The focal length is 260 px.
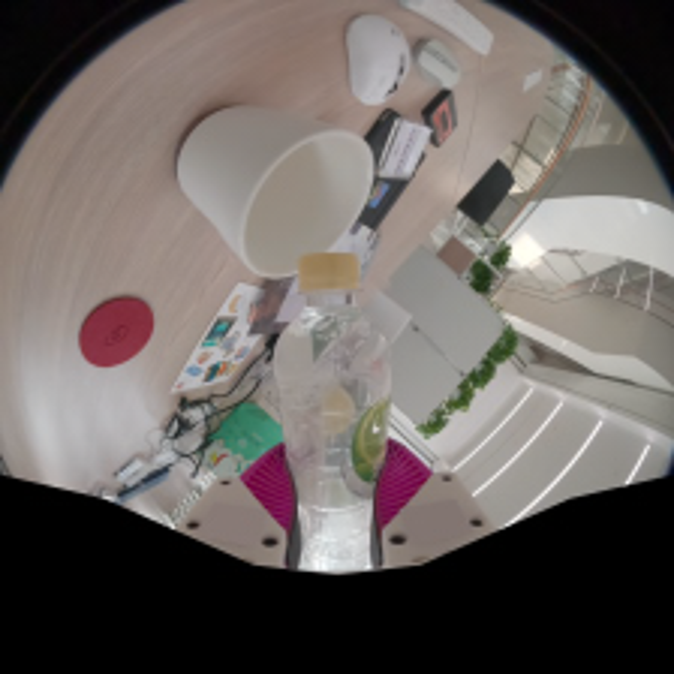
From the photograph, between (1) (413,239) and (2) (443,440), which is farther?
(2) (443,440)

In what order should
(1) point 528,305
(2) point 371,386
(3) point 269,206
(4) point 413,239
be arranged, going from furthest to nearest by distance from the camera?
1. (1) point 528,305
2. (4) point 413,239
3. (3) point 269,206
4. (2) point 371,386

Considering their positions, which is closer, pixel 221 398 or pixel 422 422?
pixel 221 398

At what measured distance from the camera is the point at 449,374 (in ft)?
8.844

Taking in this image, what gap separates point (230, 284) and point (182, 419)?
0.293 metres

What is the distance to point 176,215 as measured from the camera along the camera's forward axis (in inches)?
6.25

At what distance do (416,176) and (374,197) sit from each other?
0.146 meters

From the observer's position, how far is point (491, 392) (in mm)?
7221

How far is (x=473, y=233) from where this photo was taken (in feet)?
9.540

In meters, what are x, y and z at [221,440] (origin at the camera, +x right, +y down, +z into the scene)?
(-0.309, 0.280, 0.614)

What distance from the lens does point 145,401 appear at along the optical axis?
0.286 m

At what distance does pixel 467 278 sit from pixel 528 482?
5356 mm

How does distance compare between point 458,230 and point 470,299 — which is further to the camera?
point 458,230

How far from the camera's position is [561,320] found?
14.206 feet

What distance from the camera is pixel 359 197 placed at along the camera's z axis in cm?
14.4

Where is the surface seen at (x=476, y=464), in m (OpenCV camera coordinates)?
(4.379, 4.047, 6.654)

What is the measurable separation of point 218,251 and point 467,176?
2.640ft

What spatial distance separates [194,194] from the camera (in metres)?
0.112

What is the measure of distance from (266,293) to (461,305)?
108.83 inches

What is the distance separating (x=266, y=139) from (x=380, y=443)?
14.1 centimetres

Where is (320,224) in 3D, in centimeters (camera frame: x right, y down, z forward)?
(-1.0, -6.9, 15.4)

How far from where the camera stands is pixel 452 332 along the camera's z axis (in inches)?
106.04

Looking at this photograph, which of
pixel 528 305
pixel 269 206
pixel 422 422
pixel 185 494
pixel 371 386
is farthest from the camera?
pixel 528 305
